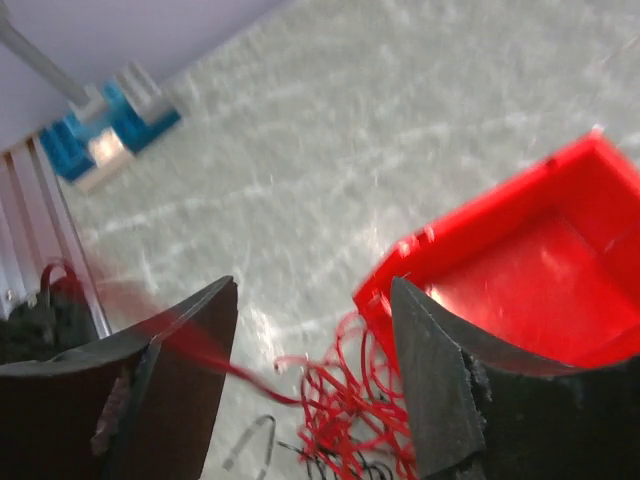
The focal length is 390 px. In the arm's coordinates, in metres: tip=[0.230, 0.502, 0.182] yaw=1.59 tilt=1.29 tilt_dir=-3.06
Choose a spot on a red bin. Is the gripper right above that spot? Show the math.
Red bin: pixel (540, 291)
Going straight down, the gripper lands at: (372, 346)
Offset right in the picture ≈ 0.123 m
Offset up in the picture ≈ 0.034 m
Picture right, in the arm's axes = (cos(yaw), sin(yaw)) = (cos(1.59), sin(1.59)) = (-0.019, 1.000)
Picture up, in the arm's axes = (-sin(yaw), cos(yaw)) = (-1.000, -0.019)
Move = offset right · picture right + offset up · picture up = 0.123 · (-0.019, 1.000) + 0.034 · (-1.000, -0.019) = (-0.036, 0.122) m
Target = tip + move = (0.230, 0.502) + (-0.036, 0.122) = (0.194, 0.624) m
Length of the move = √((-0.036)² + 0.122²) = 0.127 m
Lined up (within 0.02 m)? 0.127 ≥ 0.02, so no
